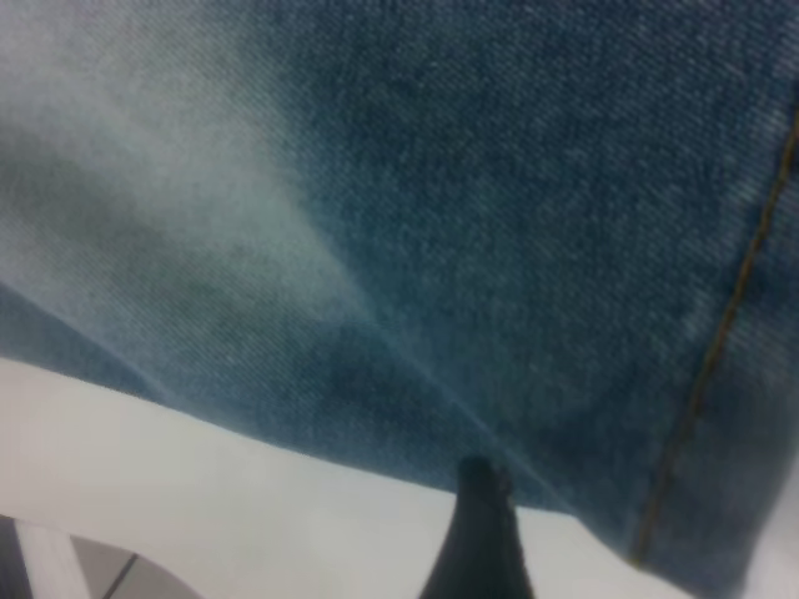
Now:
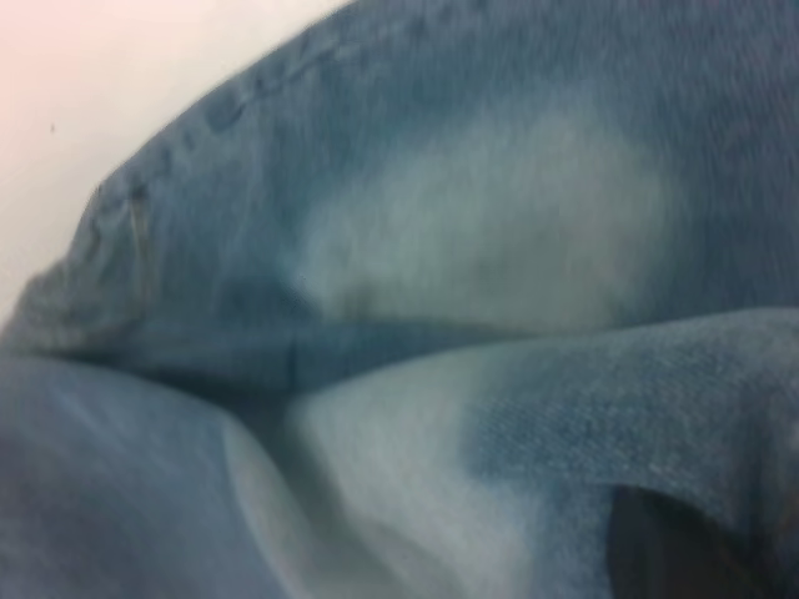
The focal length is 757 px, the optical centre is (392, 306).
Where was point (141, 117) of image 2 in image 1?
out of view
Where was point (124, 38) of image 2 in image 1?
out of view
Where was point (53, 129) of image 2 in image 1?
out of view
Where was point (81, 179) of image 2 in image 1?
out of view
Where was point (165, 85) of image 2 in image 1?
out of view
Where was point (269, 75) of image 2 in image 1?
out of view
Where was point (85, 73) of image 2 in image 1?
out of view
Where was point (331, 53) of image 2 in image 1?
out of view
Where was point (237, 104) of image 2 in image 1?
out of view
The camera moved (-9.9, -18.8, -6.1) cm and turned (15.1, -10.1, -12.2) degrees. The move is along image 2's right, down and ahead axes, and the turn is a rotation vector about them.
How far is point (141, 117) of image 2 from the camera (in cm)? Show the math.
In image 1: out of view, so can't triangulate
Estimated depth ≈ 43.6 cm
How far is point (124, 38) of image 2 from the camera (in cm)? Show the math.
In image 1: out of view, so can't triangulate
Estimated depth ≈ 44.8 cm
